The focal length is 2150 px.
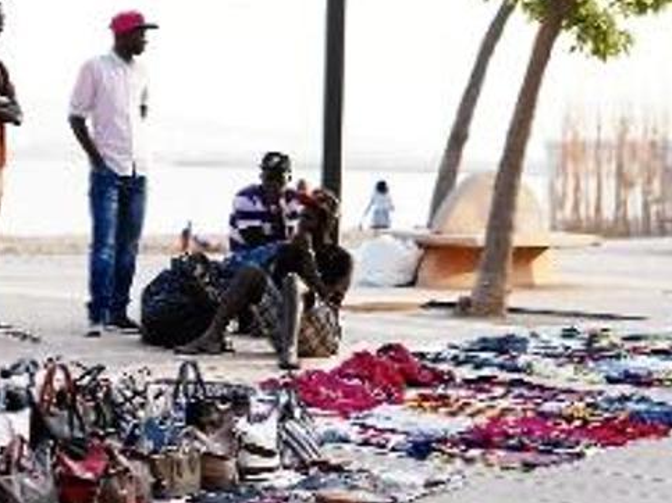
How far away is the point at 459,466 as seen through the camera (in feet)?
26.8

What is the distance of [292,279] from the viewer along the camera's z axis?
11.6 m

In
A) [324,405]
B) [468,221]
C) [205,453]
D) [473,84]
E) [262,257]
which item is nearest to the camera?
[205,453]

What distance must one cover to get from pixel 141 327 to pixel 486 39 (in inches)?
535

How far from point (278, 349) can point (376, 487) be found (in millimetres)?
4042

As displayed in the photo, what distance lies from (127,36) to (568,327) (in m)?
3.85

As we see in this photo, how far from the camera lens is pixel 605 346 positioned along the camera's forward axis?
43.1ft

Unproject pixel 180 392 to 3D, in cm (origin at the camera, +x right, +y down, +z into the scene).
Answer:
(-57, 52, 794)

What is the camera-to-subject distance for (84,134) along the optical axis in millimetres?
12757

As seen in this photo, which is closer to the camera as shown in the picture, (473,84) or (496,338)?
(496,338)

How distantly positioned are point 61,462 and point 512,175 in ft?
30.5

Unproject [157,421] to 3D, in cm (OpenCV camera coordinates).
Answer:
(-63, 60, 762)

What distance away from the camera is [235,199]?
1273cm

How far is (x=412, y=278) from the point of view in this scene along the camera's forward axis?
19.1 metres

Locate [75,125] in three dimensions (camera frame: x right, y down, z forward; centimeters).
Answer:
(-154, -75, 1278)

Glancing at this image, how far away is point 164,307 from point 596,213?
71.4 feet

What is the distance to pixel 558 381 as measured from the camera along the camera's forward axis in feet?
36.6

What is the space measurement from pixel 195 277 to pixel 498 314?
3.94 meters

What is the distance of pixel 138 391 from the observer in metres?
7.83

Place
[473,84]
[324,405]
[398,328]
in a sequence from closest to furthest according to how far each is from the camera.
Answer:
[324,405], [398,328], [473,84]

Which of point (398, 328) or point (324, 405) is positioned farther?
point (398, 328)

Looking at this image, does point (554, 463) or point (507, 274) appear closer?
point (554, 463)

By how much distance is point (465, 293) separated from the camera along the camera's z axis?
17.8m
